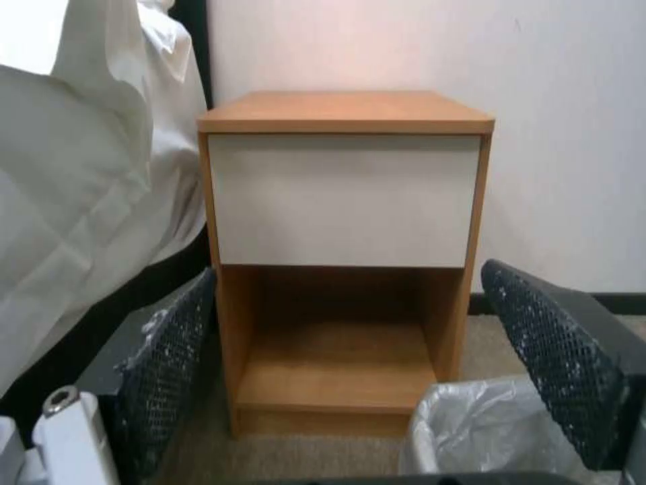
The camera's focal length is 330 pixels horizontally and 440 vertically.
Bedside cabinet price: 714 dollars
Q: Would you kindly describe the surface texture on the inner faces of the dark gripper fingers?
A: They have a mesh-like, grid-patterned texture.
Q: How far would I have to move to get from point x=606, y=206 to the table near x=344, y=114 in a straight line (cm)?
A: 75.9
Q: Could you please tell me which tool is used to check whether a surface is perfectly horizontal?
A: A spirit level
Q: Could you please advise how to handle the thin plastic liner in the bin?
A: Grip it gently to avoid tearing.
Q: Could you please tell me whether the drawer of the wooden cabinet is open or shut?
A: The drawer is shut.
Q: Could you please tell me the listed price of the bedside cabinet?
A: 714 dollars
